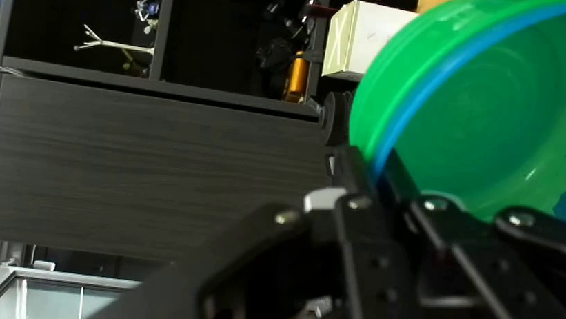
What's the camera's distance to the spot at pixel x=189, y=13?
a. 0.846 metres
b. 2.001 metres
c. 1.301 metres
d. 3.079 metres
c. 1.301 metres
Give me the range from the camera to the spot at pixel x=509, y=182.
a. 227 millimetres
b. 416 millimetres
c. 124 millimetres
a. 227 millimetres
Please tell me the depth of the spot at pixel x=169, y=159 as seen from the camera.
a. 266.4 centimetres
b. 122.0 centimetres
b. 122.0 centimetres
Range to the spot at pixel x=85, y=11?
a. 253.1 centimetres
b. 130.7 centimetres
b. 130.7 centimetres
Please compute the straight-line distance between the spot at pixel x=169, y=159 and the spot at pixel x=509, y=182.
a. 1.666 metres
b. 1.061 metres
b. 1.061 metres
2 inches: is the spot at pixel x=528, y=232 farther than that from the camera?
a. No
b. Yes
b. Yes
